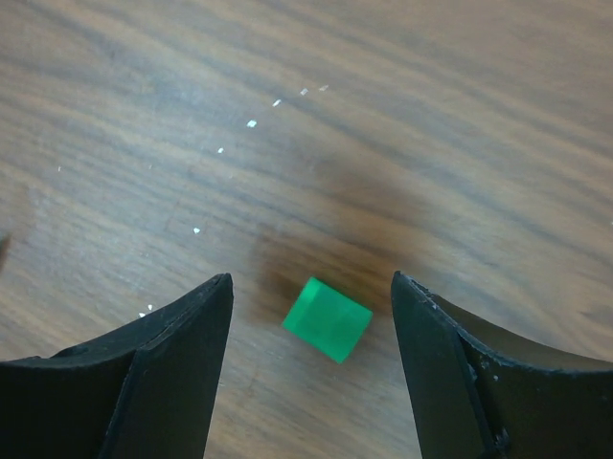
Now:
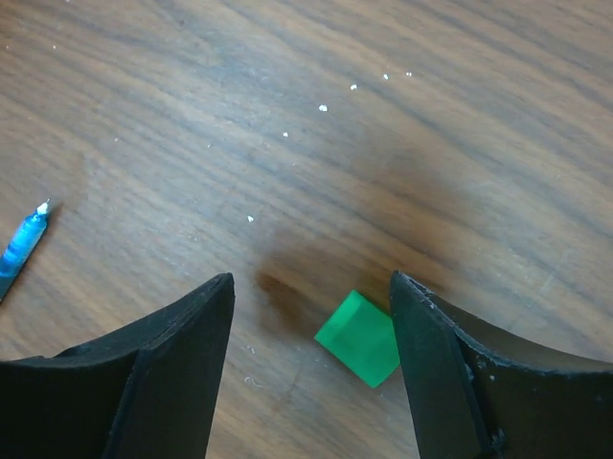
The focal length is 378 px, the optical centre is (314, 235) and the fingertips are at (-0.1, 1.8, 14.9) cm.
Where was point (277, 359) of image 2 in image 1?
[236, 357]
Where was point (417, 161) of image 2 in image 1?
[340, 164]
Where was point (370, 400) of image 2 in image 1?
[324, 383]
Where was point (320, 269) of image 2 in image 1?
[265, 269]
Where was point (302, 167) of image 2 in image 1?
[239, 179]
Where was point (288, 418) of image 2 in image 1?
[252, 411]
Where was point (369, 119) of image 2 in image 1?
[293, 130]
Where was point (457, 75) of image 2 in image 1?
[364, 86]
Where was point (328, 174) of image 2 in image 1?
[262, 183]
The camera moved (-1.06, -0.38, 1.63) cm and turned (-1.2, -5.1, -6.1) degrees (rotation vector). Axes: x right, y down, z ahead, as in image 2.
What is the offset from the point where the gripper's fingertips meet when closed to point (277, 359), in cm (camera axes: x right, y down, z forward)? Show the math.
Same point in image 1: (236, 357)
Lens distortion: small
Corrected for the turn = (236, 357) rotated by (1.2, 5.1, 6.1) degrees = (259, 340)
Shift in y = 340 - 359 = -19 px
Pixels from centre = 340 - 235 = 105 px
Depth = (focal length × move down - pixels from centre × move ahead) / shift = (378 × (-0.38) - 105 × 1.63) / (-19) = (-143.64 - 171.15) / (-19) = -314.79 / (-19) = 16.6 cm
Right of the camera = (x - centre x) × depth / focal length = (277 - 314) × 16.6 / 378 = -1.6 cm
Down from the camera = (y - centre y) × depth / focal length = (359 - 235) × 16.6 / 378 = 5.4 cm
From the fingertips = (right, down, depth) - fingertips = (-1.6, 5.4, 16.6) - (-0.1, 1.8, 14.9) = (-1.5, 3.6, 1.7) cm
If I closed now, would that point be between the fingertips? no
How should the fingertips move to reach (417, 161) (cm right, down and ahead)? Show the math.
Same point in image 1: (340, 164)
Lens distortion: small
Corrected for the turn = (340, 164) rotated by (1.2, 5.1, 6.1) degrees = (382, 160)
Shift in x = 382 - 417 = -35 px
Pixels from centre = 382 - 314 = 68 px
Depth = (focal length × move right - pixels from centre × move ahead) / shift = (378 × (-1.06) - 68 × 1.63) / (-35) = (-400.68 - 110.84) / (-35) = -511.52 / (-35) = 14.6 cm
Right of the camera = (x - centre x) × depth / focal length = (417 - 314) × 14.6 / 378 = 4.0 cm
Down from the camera = (y - centre y) × depth / focal length = (161 - 235) × 14.6 / 378 = -2.9 cm
From the fingertips = (right, down, depth) - fingertips = (4.0, -2.9, 14.6) - (-0.1, 1.8, 14.9) = (4.1, -4.7, -0.3) cm
If I closed now, would that point be between the fingertips? no
